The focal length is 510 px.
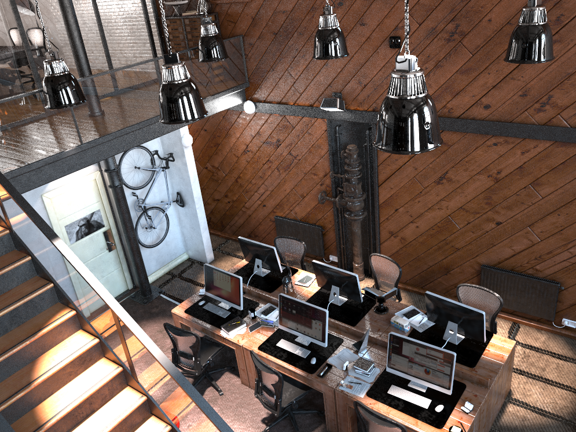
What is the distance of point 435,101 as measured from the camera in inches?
263

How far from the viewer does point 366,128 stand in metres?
7.71

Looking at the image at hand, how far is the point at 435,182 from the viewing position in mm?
7188

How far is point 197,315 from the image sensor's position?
7021 mm

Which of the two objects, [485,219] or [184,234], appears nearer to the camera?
[485,219]

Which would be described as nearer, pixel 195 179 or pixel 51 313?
pixel 51 313

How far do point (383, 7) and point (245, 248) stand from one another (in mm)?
3853

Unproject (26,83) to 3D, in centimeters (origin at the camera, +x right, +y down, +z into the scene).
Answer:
(-377, -191, 740)

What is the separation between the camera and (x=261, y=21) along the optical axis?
7754 mm

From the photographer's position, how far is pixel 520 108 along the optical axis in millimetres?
6103

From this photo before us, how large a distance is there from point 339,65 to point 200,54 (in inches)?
77.4

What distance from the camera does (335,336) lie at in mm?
6342

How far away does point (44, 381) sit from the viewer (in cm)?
439

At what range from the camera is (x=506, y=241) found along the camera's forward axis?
693 centimetres

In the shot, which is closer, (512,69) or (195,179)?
(512,69)

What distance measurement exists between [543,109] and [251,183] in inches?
199

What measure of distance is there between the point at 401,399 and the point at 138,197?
538 cm

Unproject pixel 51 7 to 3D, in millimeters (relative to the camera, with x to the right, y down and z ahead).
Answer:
(-3454, -3045, 7477)

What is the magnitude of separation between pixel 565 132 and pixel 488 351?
265 cm

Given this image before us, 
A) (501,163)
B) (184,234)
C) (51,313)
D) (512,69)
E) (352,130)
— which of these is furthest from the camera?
(184,234)

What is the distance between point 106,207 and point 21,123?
296 centimetres

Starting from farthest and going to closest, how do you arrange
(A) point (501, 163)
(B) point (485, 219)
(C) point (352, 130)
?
(C) point (352, 130) > (B) point (485, 219) > (A) point (501, 163)

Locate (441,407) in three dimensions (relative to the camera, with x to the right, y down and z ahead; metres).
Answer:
(1.54, 1.92, 5.17)
